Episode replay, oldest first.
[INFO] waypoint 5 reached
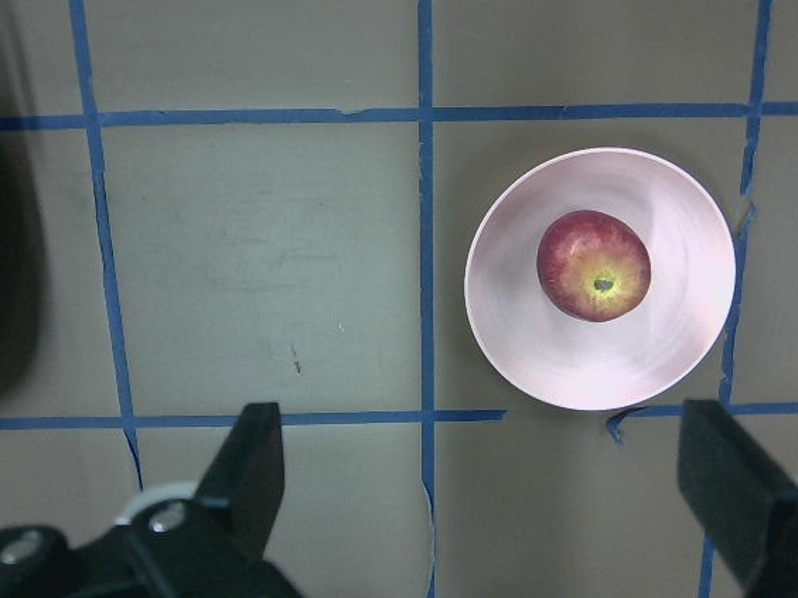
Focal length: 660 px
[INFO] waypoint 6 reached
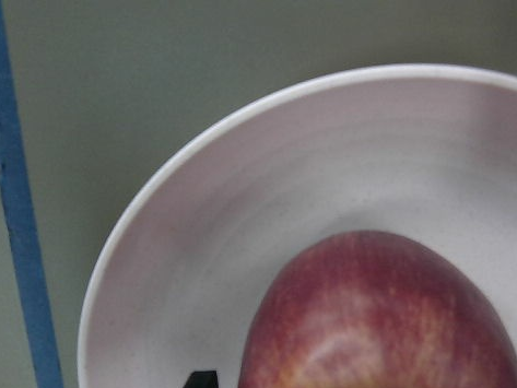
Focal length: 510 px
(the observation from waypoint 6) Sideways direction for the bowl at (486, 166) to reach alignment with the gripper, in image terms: left.
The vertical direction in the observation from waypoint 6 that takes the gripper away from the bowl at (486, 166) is down.
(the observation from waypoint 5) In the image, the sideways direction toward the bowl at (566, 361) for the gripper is right.
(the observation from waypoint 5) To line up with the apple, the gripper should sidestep right.
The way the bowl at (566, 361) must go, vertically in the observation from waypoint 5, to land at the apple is up.
